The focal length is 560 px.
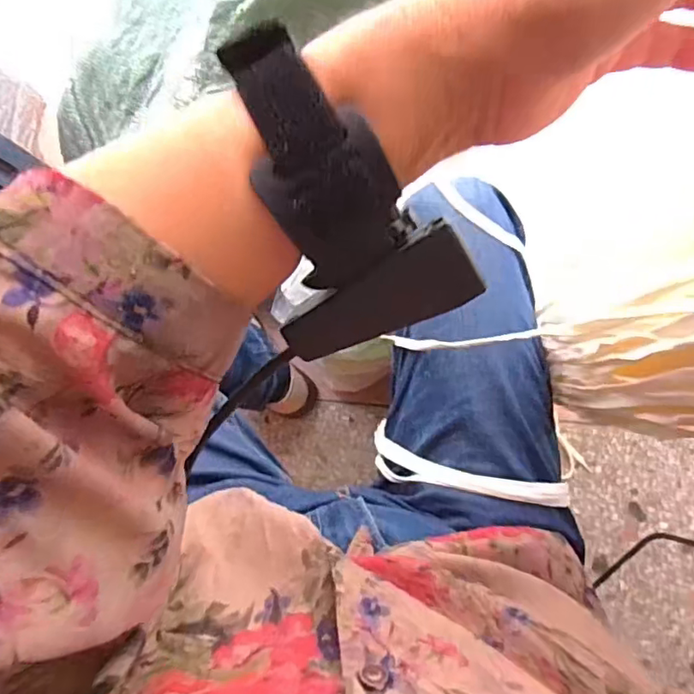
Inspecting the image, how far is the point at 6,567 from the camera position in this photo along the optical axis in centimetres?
15.9

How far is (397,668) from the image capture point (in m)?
0.243

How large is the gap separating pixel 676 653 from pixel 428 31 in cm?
101.0

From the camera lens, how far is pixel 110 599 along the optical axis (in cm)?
17.2

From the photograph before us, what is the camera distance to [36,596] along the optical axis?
0.520 ft

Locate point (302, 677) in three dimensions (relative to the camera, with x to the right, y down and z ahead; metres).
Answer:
(-0.017, 0.133, 0.245)

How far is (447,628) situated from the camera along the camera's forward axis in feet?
0.848

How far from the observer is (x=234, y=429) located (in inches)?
20.90

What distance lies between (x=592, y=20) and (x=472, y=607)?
0.265 metres

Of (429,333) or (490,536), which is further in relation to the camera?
(429,333)

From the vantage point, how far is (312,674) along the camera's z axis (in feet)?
0.815

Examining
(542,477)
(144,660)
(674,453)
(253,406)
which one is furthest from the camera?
(674,453)

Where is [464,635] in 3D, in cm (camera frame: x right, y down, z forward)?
(5.1, 12.3, 25.5)

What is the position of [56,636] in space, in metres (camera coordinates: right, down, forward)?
(-0.076, 0.075, 0.158)

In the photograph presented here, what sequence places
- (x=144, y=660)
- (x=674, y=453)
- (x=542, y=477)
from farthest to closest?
(x=674, y=453)
(x=542, y=477)
(x=144, y=660)

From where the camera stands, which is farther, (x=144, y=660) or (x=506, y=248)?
(x=506, y=248)

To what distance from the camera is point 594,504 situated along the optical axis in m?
0.887

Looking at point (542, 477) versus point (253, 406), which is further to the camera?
point (253, 406)

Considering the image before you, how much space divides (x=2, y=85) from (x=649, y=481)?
120.7 centimetres

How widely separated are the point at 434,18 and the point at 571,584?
1.172 feet

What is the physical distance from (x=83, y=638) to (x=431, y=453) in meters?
0.319

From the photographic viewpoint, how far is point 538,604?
1.047 feet

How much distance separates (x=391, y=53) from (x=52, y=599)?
171mm
